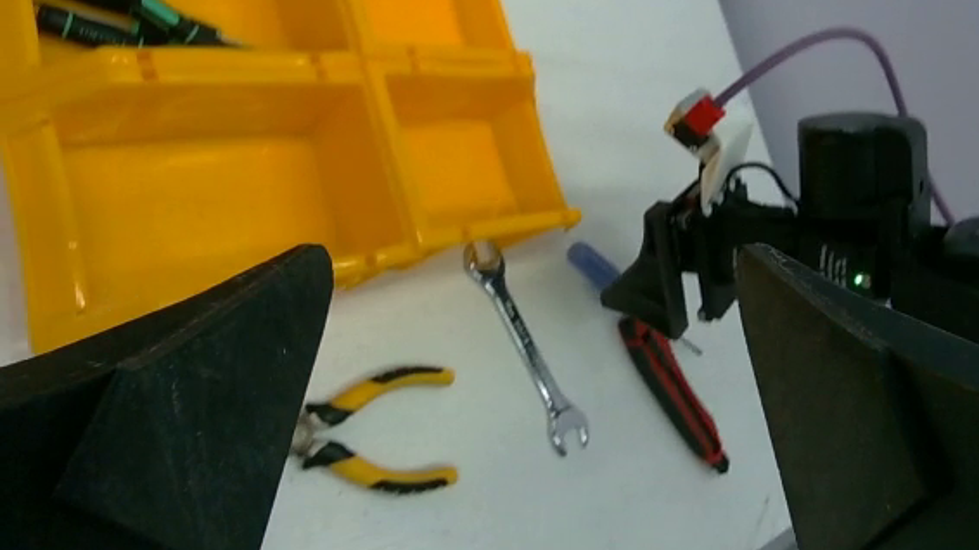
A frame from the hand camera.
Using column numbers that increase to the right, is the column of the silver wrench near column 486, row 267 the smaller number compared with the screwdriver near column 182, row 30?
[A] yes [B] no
B

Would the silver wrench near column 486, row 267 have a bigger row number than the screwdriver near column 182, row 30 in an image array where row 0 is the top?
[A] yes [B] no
A

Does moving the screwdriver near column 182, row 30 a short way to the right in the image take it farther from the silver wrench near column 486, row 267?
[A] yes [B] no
B

